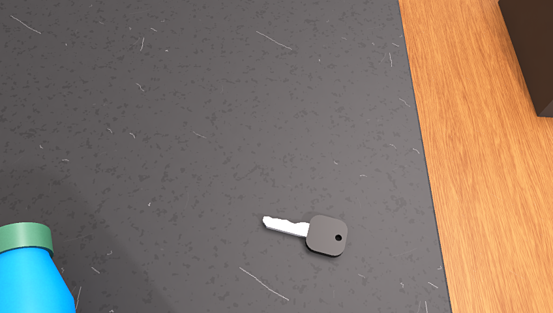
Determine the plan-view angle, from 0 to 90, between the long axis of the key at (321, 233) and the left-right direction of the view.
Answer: Roughly 14 degrees
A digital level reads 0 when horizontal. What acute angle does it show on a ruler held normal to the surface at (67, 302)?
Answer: Roughly 14 degrees
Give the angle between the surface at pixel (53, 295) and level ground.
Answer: Roughly 54 degrees
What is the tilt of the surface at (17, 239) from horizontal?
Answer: Roughly 18 degrees
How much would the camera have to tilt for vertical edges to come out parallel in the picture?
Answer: Roughly 58 degrees
